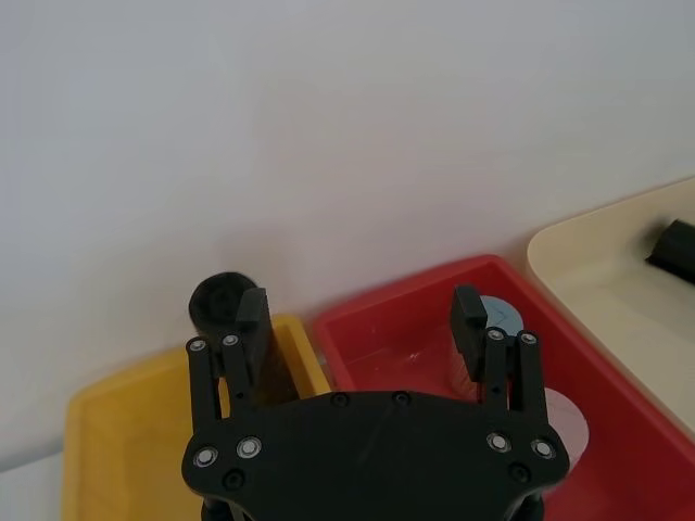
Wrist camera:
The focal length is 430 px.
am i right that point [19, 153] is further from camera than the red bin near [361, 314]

no

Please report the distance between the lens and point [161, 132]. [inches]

9.0

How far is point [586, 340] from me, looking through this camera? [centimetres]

31.5

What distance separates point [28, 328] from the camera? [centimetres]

28.7

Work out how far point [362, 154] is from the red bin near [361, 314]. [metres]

0.139

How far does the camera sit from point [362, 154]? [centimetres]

28.3

